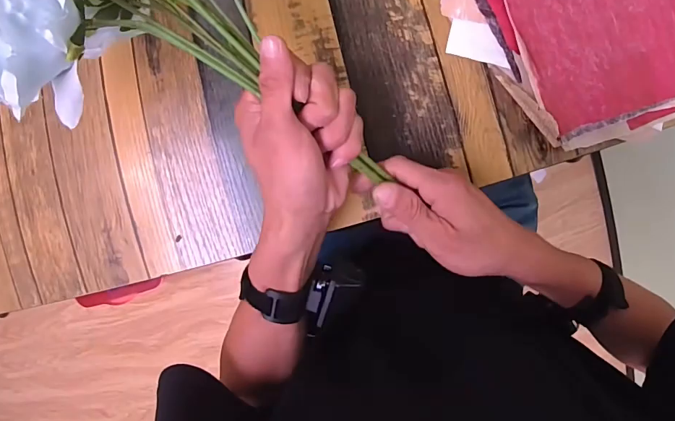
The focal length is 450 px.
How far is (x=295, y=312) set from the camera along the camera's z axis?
36.1cm

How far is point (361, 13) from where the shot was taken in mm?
389

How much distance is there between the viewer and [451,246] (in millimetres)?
317

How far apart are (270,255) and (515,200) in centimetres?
40.2

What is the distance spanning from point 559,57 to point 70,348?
150.2cm

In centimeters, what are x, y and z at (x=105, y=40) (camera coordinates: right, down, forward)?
(-18.5, -12.3, 29.3)

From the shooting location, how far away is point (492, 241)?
0.312 meters

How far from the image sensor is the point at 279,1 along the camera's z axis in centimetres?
38.7

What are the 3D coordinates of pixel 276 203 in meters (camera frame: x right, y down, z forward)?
(-0.040, -0.004, 0.293)

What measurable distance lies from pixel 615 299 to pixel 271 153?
1.018ft

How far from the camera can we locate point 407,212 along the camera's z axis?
0.318 m

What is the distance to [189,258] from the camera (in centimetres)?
41.6

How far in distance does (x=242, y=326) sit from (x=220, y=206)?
0.113 meters

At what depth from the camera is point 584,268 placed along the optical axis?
0.330 metres

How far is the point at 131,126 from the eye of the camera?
0.403m

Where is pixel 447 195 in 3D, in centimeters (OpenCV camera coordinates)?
(7.9, -1.0, 31.4)
